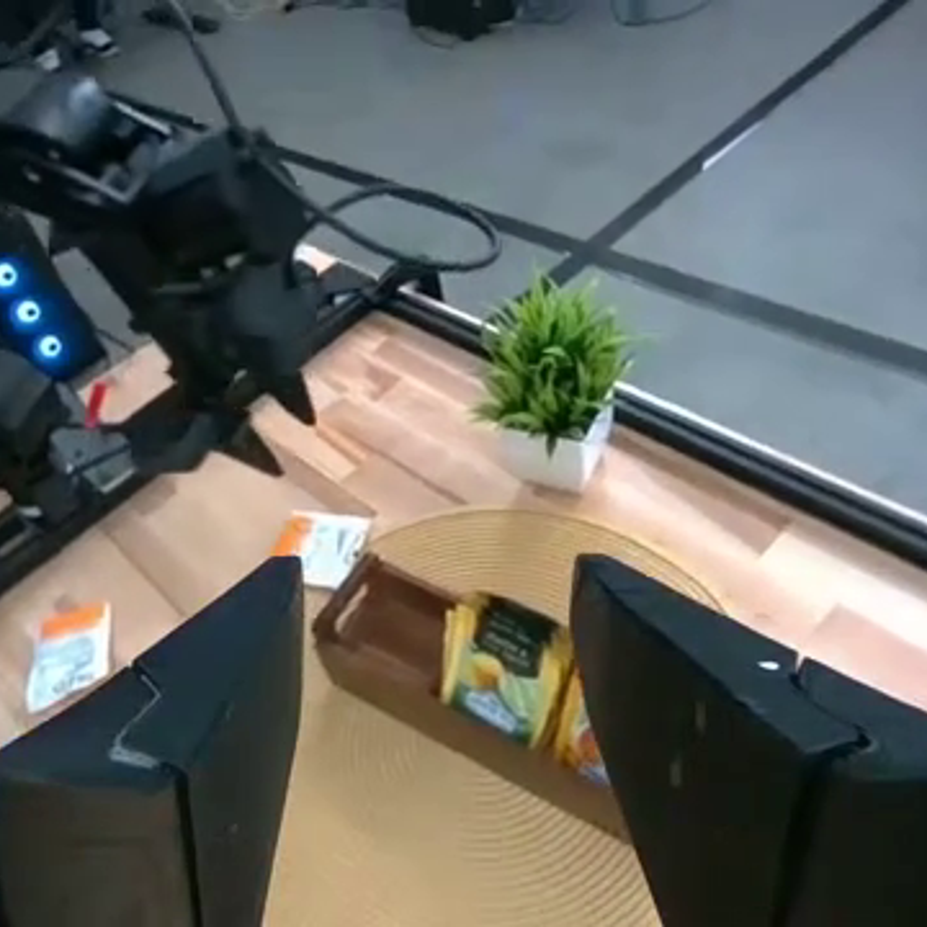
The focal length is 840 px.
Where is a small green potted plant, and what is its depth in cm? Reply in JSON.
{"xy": [560, 346], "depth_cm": 56.2}
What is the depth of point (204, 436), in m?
0.513
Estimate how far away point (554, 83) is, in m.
3.010
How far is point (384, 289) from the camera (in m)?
0.852
